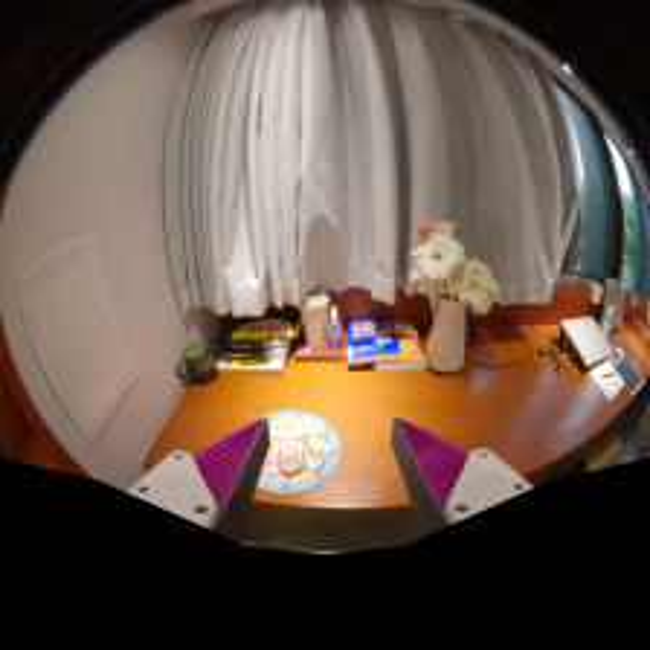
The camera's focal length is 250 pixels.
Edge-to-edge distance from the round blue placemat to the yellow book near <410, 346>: 0.218 m
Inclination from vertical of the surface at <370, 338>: 84 degrees
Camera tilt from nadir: 61 degrees
